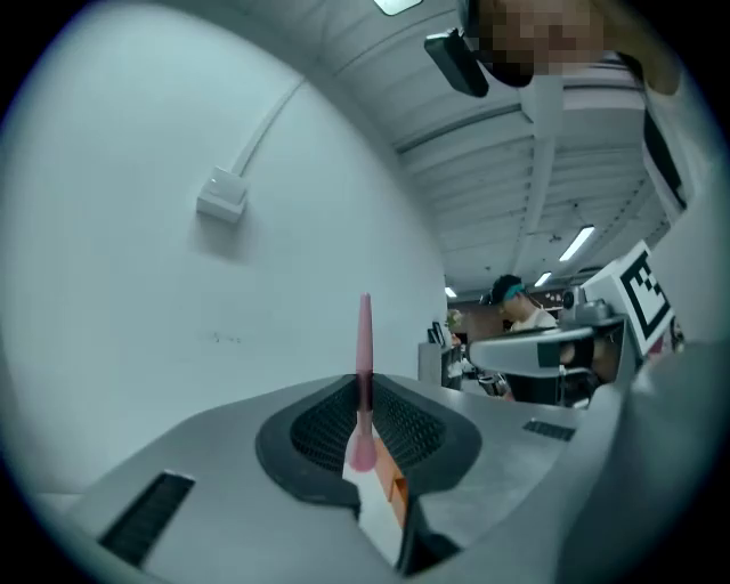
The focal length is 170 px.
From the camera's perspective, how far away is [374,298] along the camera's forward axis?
66.0 cm

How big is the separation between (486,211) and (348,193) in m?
2.280

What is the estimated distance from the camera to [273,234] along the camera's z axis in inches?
13.94

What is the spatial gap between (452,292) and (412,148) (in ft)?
15.310

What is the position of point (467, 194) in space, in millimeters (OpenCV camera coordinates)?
(1227, -1163, 1684)

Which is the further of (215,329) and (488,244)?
(488,244)

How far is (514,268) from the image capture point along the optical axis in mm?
3508

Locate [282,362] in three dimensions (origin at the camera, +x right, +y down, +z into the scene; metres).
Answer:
(-0.177, 0.152, 0.342)

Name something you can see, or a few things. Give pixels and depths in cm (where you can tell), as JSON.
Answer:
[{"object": "stick", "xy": [365, 342], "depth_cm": 11.3}, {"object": "pale wall", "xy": [172, 284]}, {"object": "box", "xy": [395, 488]}]

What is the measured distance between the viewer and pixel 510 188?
1.435 m

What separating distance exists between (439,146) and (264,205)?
150.0 centimetres

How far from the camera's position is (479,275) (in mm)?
4172

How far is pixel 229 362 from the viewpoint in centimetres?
25.7

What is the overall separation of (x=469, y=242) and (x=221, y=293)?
133.00 inches

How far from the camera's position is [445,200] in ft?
6.015

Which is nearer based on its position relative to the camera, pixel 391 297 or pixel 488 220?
pixel 391 297

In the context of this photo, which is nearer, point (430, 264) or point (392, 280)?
point (392, 280)

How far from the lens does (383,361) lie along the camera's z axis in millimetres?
661
